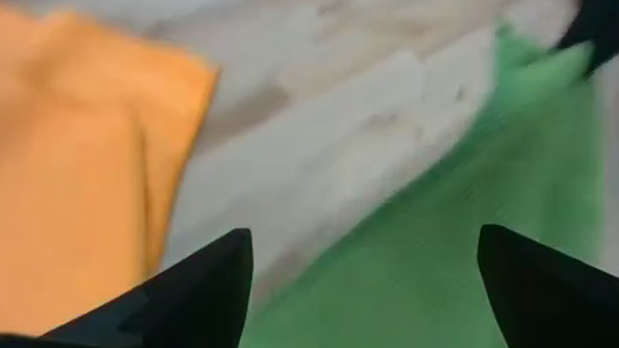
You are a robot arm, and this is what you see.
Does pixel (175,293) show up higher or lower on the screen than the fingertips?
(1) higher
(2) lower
2
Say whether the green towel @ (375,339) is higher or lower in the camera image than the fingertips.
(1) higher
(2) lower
2
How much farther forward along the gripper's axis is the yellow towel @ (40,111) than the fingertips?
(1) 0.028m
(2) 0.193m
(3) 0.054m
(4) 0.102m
2
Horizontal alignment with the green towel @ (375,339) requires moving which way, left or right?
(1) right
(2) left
1
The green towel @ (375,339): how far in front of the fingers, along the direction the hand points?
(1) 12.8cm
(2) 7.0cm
1
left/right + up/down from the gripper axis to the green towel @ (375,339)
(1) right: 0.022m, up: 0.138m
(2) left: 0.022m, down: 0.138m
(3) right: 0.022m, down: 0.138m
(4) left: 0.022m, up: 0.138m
3
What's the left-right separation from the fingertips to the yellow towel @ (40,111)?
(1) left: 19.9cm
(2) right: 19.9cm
1
